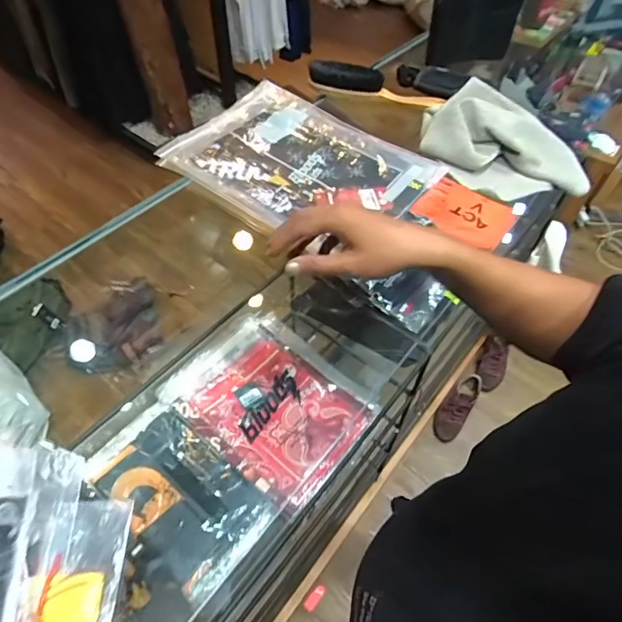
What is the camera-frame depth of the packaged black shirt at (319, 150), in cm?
62.6
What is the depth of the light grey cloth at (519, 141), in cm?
63.8
